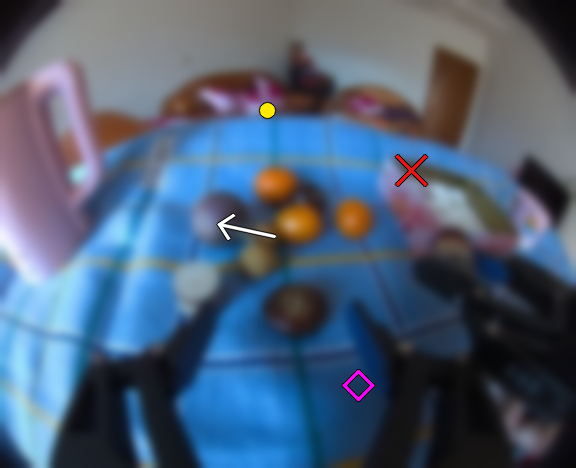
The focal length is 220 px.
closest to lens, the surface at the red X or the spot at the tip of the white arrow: The spot at the tip of the white arrow.
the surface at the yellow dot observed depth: 2.119 m.
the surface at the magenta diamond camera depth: 0.110 m.
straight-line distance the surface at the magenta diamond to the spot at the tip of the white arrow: 0.146 m.
